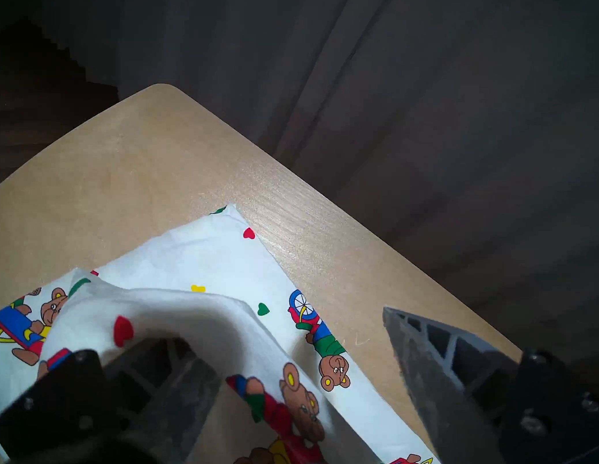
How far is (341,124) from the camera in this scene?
765mm

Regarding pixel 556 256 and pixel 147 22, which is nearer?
pixel 556 256

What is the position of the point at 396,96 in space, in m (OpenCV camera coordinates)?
(0.232, -0.330, 0.645)

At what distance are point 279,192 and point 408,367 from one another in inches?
8.28

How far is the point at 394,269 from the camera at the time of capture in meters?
0.28

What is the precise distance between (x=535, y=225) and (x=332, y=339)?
2.545 ft

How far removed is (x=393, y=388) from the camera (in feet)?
0.73

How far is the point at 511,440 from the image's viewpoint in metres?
0.05

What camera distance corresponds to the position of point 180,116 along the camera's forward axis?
270 mm

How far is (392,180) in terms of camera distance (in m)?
0.81

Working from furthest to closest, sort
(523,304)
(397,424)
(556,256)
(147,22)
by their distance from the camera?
(523,304) → (147,22) → (556,256) → (397,424)

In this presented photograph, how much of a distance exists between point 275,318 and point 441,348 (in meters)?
0.14

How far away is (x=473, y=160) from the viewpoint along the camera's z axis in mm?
653

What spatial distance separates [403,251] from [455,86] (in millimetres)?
577

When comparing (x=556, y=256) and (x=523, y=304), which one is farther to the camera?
(x=523, y=304)

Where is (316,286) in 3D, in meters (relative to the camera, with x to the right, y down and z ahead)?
(0.014, 0.048, 0.241)

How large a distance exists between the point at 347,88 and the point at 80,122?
3.629 ft

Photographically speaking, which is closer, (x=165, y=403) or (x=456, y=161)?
(x=165, y=403)

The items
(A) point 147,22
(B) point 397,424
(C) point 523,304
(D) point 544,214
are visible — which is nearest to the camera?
(B) point 397,424

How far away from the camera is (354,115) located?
2.398 feet

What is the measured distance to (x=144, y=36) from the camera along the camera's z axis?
2.671ft

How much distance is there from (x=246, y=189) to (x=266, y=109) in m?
0.66

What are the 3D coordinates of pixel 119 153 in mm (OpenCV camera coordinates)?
(-153, -66, 227)
